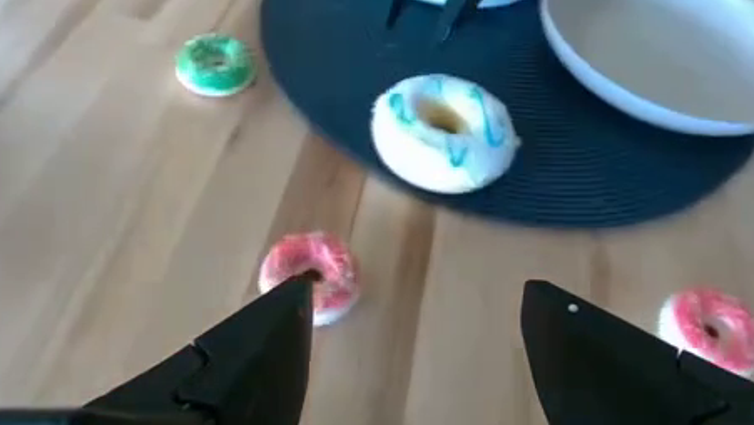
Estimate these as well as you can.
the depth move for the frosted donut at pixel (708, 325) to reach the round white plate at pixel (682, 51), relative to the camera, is farther
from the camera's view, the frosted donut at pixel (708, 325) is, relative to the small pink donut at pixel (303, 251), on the right.
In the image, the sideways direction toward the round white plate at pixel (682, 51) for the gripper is right.
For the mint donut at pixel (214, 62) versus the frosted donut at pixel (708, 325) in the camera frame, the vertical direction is up.
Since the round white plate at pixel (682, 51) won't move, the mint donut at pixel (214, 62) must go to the right in the image to meet it.
